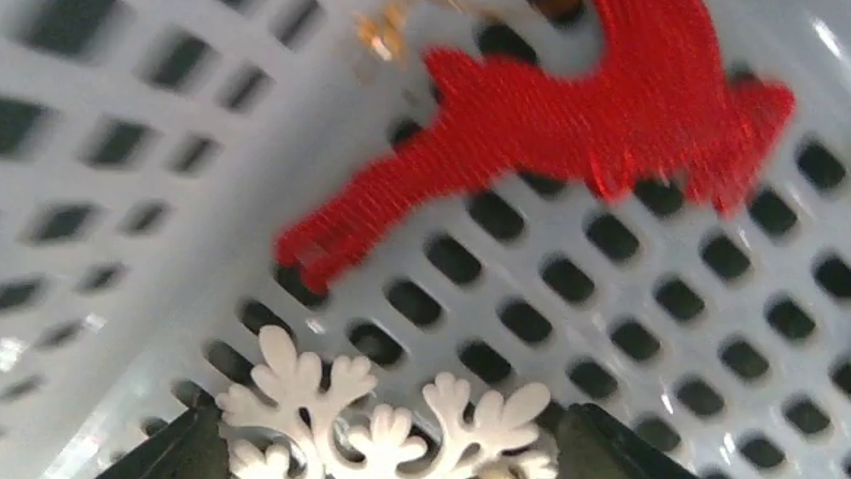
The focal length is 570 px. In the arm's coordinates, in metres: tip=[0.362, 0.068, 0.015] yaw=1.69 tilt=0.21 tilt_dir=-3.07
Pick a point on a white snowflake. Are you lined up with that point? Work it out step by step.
White snowflake: at (377, 475)
Spot straight below the gripper: (394, 435)
Error right in the image: about -0.003 m
Error up in the image: about -0.008 m
Image right, in the arm's axes = (cos(yaw), sin(yaw)) = (cos(1.69), sin(1.69)) = (-0.119, 0.993)
Image up, in the arm's axes = (-sin(yaw), cos(yaw)) = (-0.993, -0.119)
Move = error right * image right + error up * image up = -0.003 * (-0.119, 0.993) + (-0.008) * (-0.993, -0.119) = (0.008, -0.002) m
Target = tip + move = (0.362, 0.068) + (0.008, -0.002) = (0.370, 0.066) m
Distance to move = sqrt(0.008^2 + (-0.002)^2) = 0.008 m
Lined up (within 0.02 m)? 0.008 < 0.02, so yes
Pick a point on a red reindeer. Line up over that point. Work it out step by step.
Red reindeer: at (603, 120)
Spot straight below the gripper: (394, 435)
Error right in the image: about 0.029 m
Error up in the image: about 0.052 m
Image right, in the arm's axes = (cos(yaw), sin(yaw)) = (cos(1.69), sin(1.69)) = (-0.119, 0.993)
Image up, in the arm's axes = (-sin(yaw), cos(yaw)) = (-0.993, -0.119)
Move = error right * image right + error up * image up = 0.029 * (-0.119, 0.993) + 0.052 * (-0.993, -0.119) = (-0.055, 0.023) m
Target = tip + move = (0.362, 0.068) + (-0.055, 0.023) = (0.307, 0.091) m
Distance to move = sqrt((-0.055)^2 + 0.023^2) = 0.060 m
Lined up before the move (within 0.02 m)? 0.060 >= 0.02, so no
